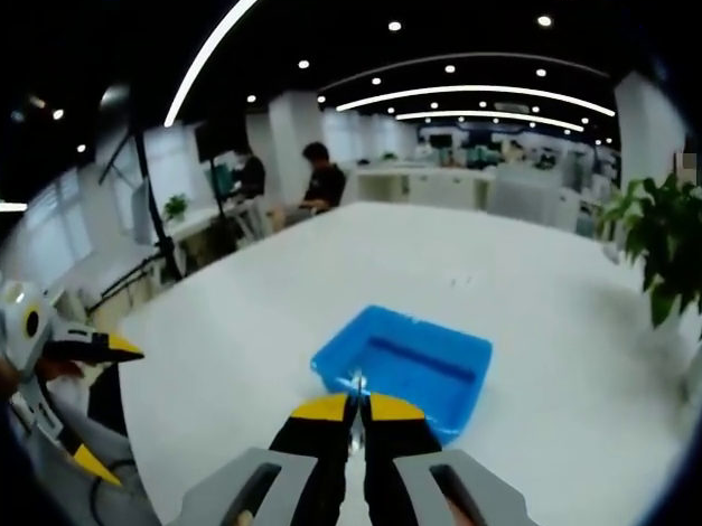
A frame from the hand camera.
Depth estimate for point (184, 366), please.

299 mm

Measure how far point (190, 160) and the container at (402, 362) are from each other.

4458 mm

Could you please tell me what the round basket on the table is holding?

The open container on the table is actually a roughly rectangular tray rather than a round basket, and it looks mostly empty.

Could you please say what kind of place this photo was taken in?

An open-plan office

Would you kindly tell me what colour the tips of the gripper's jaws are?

Yellow and black

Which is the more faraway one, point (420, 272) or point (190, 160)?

Point (190, 160)

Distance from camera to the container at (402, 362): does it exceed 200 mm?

Yes

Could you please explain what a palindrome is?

A palindrome is a word or phrase that reads the same forwards and backwards, such as "level".

